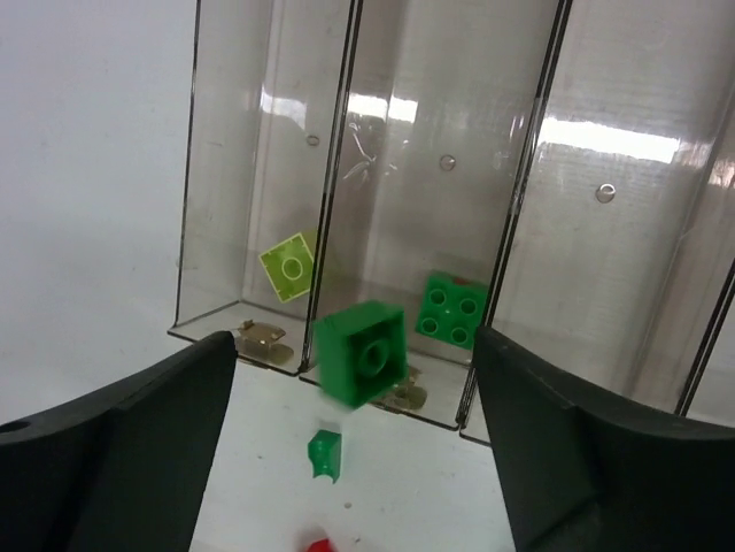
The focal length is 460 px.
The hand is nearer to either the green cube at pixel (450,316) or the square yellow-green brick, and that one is the green cube.
